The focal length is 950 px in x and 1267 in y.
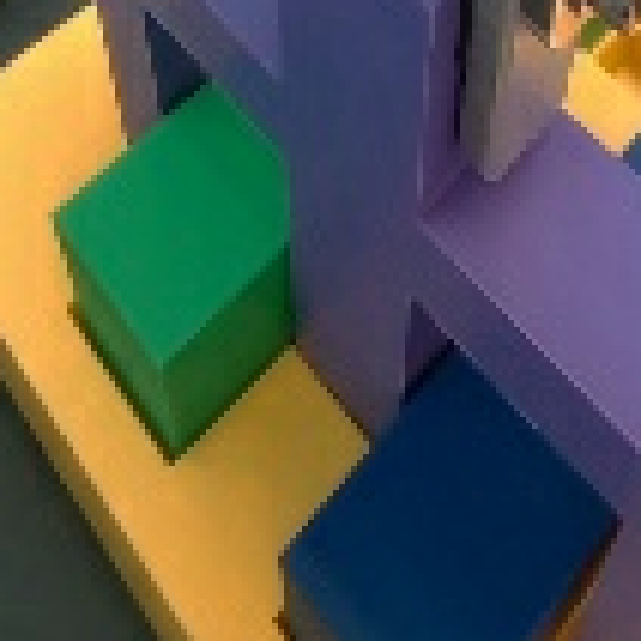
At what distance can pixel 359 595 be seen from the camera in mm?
160

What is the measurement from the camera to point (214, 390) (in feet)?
0.653

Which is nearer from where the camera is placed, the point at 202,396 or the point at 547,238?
the point at 547,238

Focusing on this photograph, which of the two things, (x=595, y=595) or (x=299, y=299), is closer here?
(x=595, y=595)

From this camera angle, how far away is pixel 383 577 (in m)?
0.161

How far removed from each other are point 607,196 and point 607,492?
3.4 centimetres

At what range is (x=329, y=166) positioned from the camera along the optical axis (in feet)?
0.511

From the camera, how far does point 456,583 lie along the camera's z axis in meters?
0.160

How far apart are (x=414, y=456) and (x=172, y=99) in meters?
0.085

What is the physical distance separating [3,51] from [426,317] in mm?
213

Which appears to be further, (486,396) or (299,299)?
(299,299)

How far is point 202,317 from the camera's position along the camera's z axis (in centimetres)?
18.3

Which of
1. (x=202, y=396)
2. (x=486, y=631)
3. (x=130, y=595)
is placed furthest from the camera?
(x=130, y=595)

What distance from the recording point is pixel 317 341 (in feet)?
0.656

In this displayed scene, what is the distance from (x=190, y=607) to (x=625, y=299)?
9.9 centimetres

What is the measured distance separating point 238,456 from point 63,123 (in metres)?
0.084

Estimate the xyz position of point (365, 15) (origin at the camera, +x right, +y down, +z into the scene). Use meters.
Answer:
(0.006, -0.031, 0.126)

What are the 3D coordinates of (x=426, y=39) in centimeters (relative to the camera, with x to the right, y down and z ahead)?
(1.3, -2.7, 11.8)

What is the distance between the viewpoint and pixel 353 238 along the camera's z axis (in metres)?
0.162

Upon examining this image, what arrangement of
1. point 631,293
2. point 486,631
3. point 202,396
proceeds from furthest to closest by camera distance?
point 202,396 > point 486,631 > point 631,293

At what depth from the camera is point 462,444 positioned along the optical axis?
171mm

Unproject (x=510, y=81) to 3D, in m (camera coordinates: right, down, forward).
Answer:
(0.026, -0.024, 0.124)

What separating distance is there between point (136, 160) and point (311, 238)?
0.046 m
